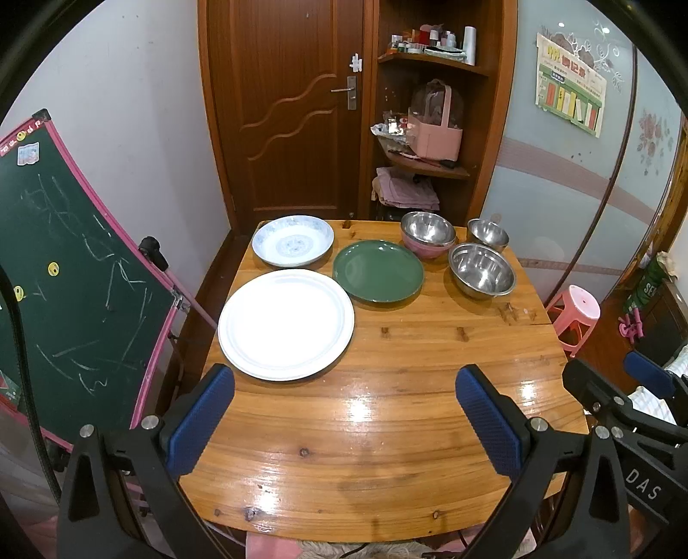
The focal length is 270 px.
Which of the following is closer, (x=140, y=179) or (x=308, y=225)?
(x=308, y=225)

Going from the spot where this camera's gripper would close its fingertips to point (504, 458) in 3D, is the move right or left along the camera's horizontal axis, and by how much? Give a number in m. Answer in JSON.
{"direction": "right", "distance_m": 0.053}

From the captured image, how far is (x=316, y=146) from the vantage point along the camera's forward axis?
1322 millimetres

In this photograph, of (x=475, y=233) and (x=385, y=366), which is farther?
(x=475, y=233)

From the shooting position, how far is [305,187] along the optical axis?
1516 millimetres

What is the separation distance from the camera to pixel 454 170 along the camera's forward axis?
861mm

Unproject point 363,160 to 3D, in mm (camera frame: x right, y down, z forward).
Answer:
(123, -742, 1365)

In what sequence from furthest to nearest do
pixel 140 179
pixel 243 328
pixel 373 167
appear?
pixel 373 167
pixel 140 179
pixel 243 328

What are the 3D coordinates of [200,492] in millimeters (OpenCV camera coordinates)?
(-192, 271, 240)

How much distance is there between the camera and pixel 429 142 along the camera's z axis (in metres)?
0.852

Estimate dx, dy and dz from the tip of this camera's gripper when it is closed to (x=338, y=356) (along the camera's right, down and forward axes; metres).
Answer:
(-0.005, 0.065, 0.267)

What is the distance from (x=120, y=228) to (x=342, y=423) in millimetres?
655

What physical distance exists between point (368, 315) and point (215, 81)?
4.873 ft

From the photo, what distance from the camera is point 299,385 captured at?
36.4 centimetres

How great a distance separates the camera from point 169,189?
0.934 m

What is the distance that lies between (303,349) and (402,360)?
0.509 ft

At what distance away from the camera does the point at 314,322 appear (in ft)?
1.445

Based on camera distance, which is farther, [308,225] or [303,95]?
[303,95]

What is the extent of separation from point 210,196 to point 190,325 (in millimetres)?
742

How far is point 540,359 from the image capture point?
1.239ft

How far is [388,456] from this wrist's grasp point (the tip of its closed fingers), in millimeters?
250

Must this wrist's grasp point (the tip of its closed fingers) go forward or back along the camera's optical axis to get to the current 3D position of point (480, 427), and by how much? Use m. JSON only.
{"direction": "back", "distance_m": 0.048}

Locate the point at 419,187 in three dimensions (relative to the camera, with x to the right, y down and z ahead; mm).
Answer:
(386, -515, 1205)

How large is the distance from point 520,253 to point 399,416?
3.590 feet

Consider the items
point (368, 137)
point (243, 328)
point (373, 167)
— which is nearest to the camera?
point (243, 328)

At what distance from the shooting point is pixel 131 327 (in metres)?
0.469

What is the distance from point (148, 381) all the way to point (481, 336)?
720 mm
